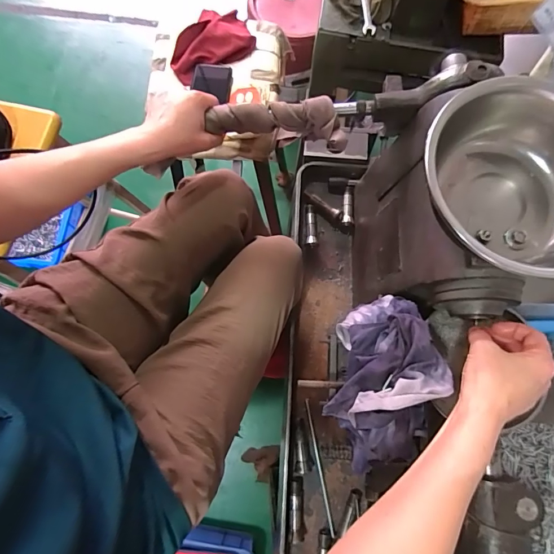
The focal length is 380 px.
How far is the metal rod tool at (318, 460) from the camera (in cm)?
56.3
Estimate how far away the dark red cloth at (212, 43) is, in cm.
73.5
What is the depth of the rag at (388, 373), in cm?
37.5
